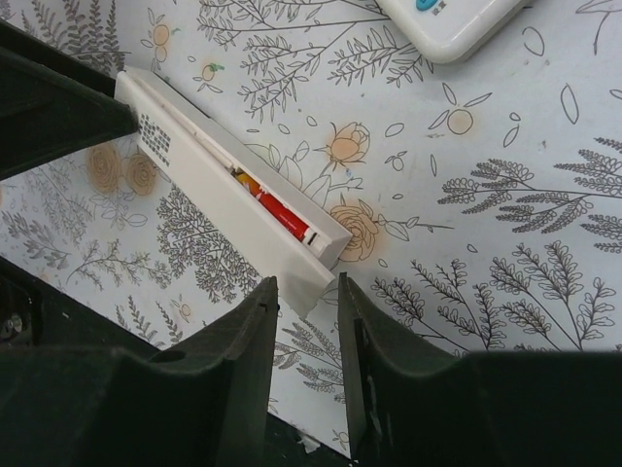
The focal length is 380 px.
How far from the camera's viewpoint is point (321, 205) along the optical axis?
0.179m

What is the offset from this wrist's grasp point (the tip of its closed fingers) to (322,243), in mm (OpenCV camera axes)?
(6, -17, 7)

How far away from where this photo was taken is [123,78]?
0.628 feet

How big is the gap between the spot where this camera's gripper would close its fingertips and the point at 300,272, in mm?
8

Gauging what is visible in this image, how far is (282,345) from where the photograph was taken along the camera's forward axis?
20.4cm

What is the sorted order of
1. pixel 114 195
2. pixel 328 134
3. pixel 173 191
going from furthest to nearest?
pixel 114 195, pixel 173 191, pixel 328 134

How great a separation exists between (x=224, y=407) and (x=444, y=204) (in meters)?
0.121

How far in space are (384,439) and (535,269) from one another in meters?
0.105

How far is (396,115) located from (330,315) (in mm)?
96

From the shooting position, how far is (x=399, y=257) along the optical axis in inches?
6.45

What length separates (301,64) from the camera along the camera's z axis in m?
0.173

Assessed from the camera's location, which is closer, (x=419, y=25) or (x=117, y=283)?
(x=419, y=25)

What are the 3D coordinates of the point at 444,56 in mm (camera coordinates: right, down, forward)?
(44, -59, 124)

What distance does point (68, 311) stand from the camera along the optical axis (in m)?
0.320

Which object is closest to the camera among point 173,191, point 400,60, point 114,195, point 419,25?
point 419,25

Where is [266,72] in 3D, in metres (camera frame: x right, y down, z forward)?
(-0.021, -0.079, 0.183)

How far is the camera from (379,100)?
0.517ft

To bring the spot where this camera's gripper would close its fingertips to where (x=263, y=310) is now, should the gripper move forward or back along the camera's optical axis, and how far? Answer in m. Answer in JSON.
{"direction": "back", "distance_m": 0.042}

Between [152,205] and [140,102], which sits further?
[152,205]

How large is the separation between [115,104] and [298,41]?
0.301ft

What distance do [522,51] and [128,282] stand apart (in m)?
0.260

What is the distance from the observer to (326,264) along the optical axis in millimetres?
165

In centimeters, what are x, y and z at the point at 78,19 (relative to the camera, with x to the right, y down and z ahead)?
(-15.4, -14.3, 24.9)

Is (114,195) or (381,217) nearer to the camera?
(381,217)

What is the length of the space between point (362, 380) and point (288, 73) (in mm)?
146

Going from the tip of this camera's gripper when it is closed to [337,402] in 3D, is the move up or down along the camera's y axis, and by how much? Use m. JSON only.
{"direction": "down", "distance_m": 0.064}

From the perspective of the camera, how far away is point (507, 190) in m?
0.139
